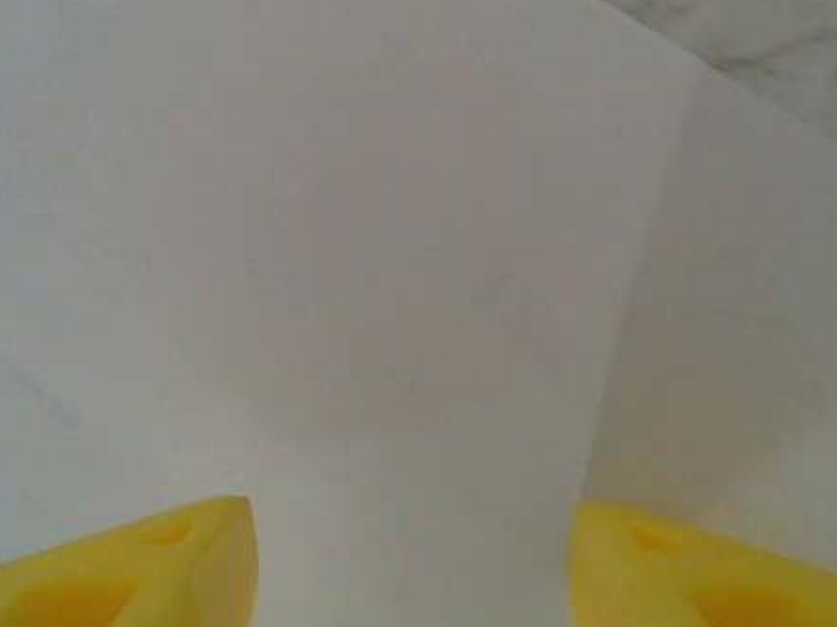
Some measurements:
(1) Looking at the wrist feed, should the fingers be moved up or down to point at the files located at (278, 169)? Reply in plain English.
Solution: Up, in its own frame.
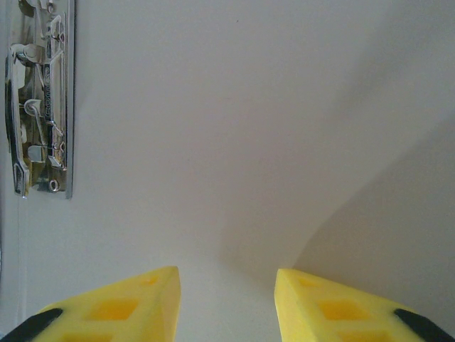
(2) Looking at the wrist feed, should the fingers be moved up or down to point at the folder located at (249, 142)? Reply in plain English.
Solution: Up, in its own frame.
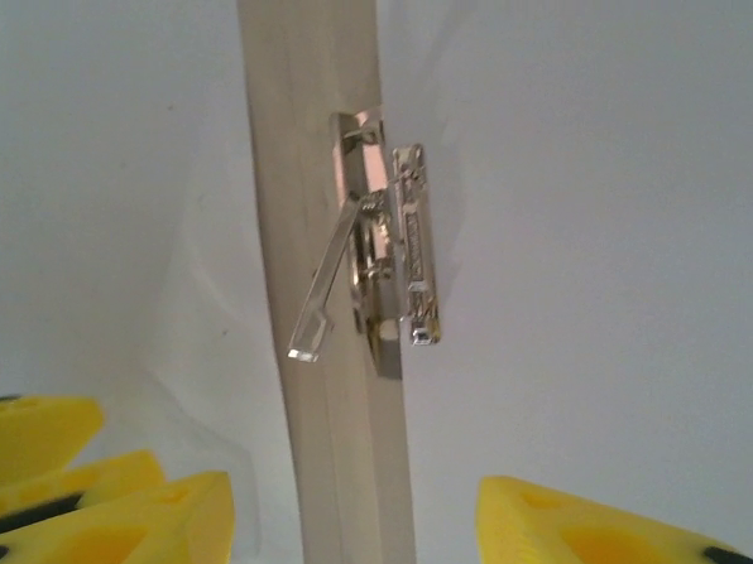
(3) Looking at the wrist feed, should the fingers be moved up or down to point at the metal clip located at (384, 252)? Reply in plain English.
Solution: Up, in its own frame.
